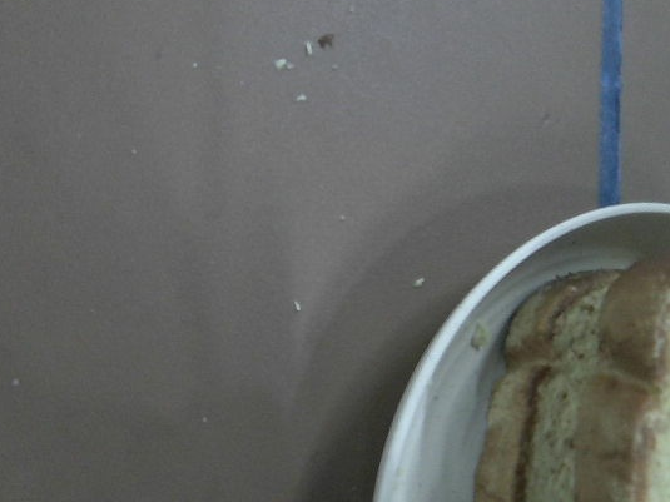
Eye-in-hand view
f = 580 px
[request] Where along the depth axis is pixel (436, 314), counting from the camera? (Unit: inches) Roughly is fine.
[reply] 7in
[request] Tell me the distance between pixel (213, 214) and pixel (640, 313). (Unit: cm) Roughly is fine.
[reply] 11cm
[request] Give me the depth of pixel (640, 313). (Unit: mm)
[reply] 135mm
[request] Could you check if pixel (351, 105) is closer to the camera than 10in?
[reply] yes
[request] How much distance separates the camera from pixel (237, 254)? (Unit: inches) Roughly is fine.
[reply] 6in
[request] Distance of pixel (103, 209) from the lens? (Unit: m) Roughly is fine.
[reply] 0.14m
